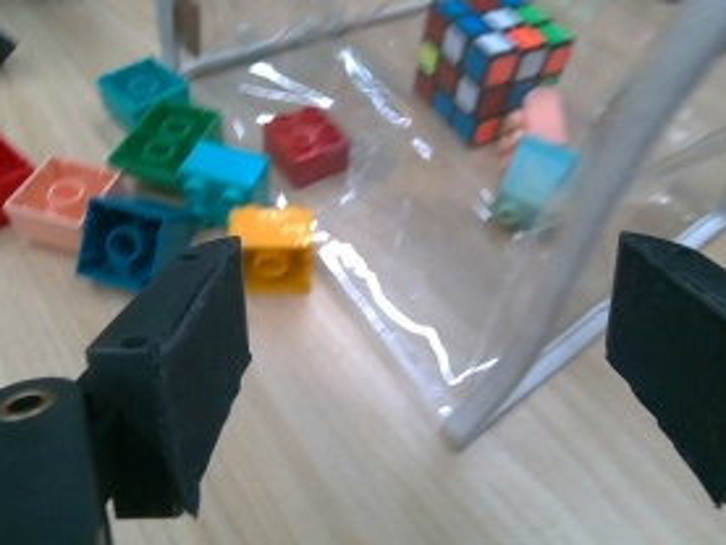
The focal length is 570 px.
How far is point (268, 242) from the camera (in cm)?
21.2
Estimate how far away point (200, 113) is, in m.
0.27
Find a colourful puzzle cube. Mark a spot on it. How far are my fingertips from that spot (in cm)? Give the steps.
Where the fingertips would meet: at (426, 264), depth ≈ 11.2 cm
Colourful puzzle cube: at (496, 45), depth ≈ 27.2 cm
Forward = object depth - fingertip depth = 27.2 - 11.2 = 16.0 cm
Right of the fingertips ≈ 4.6 cm
Down from the fingertips ≈ -9.5 cm
Straight-line distance = √(forward² + right² + down²) = √(16.0² + 4.6² + (-9.5)²) = 19.2 cm
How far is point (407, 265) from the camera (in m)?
0.25
